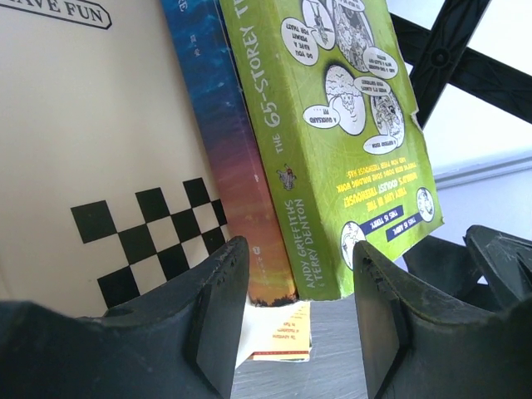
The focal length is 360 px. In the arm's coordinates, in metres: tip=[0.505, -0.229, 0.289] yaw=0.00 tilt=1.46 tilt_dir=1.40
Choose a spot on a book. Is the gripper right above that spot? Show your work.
Book: pixel (194, 17)
Where the gripper would land: (267, 252)
Error right in the picture ≈ -0.061 m
Error up in the picture ≈ 0.086 m
Picture right, in the arm's axes = (cos(yaw), sin(yaw)) = (cos(0.00), sin(0.00)) = (1.000, 0.000)
Picture up, in the arm's axes = (-sin(yaw), cos(yaw)) = (0.000, 1.000)
Move = error right × picture right + error up × picture up = -0.061 × (1.000, 0.000) + 0.086 × (0.000, 1.000) = (-0.061, 0.086) m
New position = tip + move = (0.505, -0.229) + (-0.061, 0.086) = (0.444, -0.143) m
Distance to move = √((-0.061)² + 0.086²) = 0.105 m
Lined up (within 0.02 m)? 0.105 ≥ 0.02, so no
